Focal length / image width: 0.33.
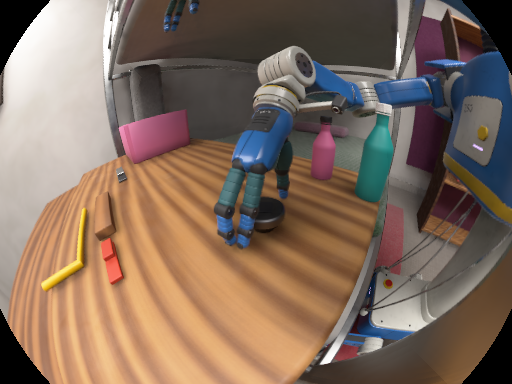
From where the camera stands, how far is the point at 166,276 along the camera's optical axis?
0.510 feet

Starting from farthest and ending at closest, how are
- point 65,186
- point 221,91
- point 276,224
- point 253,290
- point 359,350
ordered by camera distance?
1. point 221,91
2. point 65,186
3. point 359,350
4. point 276,224
5. point 253,290

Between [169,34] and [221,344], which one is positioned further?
[169,34]

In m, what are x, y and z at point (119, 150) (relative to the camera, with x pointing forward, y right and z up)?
(0.890, -0.954, 0.290)

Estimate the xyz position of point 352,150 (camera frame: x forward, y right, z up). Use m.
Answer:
(1.055, 0.691, 0.297)

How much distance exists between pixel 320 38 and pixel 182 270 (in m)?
1.225

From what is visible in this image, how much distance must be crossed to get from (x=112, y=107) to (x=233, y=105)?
1.236m

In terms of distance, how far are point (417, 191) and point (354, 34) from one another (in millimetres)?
2024

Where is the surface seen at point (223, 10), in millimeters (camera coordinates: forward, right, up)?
(389, -131, 730)

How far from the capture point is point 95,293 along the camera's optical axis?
0.113 metres

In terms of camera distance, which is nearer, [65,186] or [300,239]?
[300,239]

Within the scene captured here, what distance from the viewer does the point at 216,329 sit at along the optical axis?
10.9 cm

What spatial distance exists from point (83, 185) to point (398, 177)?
2.828 m

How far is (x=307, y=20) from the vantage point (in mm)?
472

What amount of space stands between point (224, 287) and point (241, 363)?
7.8 centimetres

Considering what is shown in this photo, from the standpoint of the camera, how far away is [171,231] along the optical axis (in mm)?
222

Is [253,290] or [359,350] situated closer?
[253,290]

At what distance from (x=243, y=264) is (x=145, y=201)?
0.253 m

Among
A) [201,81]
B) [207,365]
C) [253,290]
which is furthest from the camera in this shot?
[201,81]

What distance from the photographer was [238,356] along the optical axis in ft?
0.289

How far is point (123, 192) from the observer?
1.111 ft

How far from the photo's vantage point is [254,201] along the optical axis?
0.557ft

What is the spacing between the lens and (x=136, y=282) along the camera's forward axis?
14.2cm
